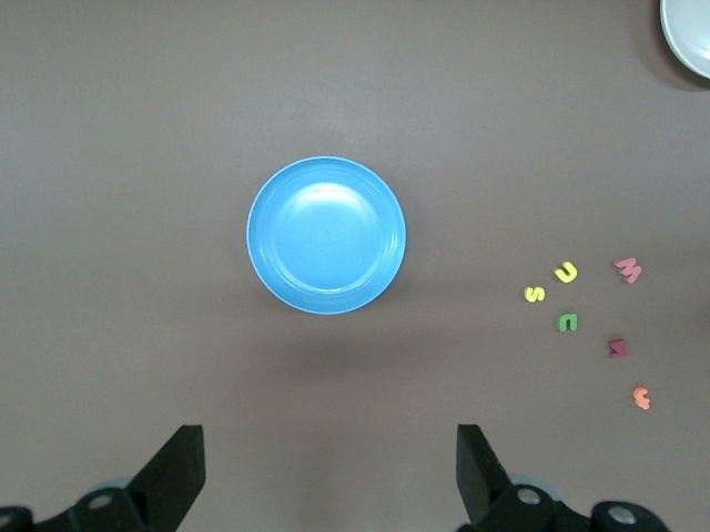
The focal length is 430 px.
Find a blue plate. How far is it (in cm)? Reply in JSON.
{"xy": [326, 235], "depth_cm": 55.5}
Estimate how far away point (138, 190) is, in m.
0.549
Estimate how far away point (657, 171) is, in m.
0.553
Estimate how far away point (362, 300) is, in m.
0.553
